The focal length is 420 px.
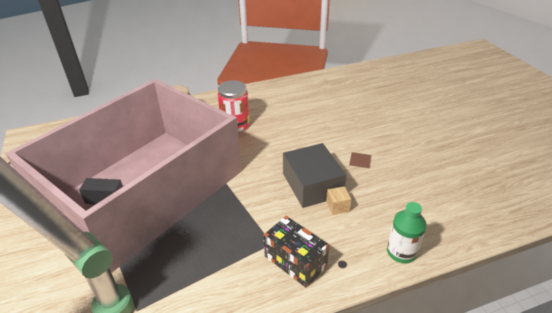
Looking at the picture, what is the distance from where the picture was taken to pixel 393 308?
146.8 cm

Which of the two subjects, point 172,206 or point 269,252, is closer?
point 269,252

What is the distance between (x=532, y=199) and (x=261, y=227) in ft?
2.125

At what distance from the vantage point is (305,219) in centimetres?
96.7

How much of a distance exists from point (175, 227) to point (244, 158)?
0.279 m

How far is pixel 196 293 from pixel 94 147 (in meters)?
0.475

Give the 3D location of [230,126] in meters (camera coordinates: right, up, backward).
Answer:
(-0.107, 0.069, -0.982)

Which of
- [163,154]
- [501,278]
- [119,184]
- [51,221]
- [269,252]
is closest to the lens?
[51,221]

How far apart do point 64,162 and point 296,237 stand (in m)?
0.588

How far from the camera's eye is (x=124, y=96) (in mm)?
1066

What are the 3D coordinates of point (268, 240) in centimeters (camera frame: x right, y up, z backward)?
(-1.5, -16.8, -84.0)

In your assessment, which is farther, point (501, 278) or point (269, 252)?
point (501, 278)

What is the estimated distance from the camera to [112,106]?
1.047m

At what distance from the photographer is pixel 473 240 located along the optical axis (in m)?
0.912

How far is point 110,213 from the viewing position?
0.795 m

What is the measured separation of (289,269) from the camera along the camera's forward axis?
2.744ft

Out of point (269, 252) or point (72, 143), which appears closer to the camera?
point (269, 252)

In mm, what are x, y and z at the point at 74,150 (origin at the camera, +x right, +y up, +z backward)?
(-484, 15, -1012)

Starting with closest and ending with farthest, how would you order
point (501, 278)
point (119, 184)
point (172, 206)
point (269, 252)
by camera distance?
1. point (269, 252)
2. point (172, 206)
3. point (119, 184)
4. point (501, 278)

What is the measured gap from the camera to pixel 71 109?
247.6 cm

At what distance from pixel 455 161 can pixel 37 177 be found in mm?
989

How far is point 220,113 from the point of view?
100.0 centimetres

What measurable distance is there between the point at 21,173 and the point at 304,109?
781 millimetres
